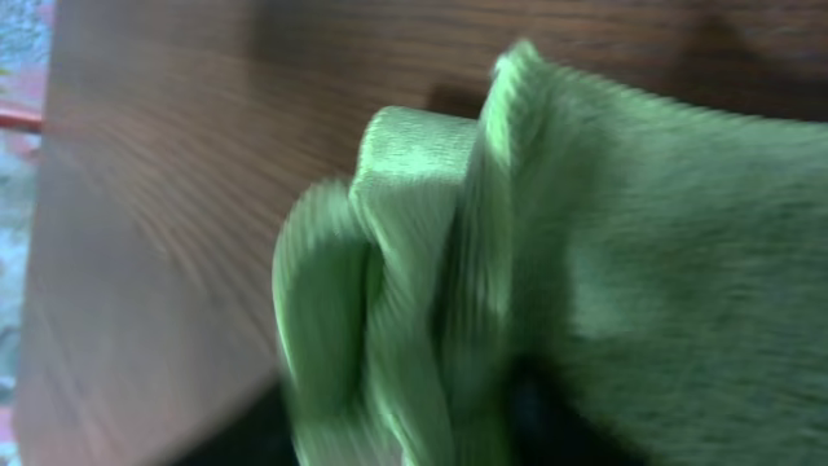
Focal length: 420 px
**Current distance from fingertips to the duller green cloth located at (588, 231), in centimeters?**
6 centimeters.

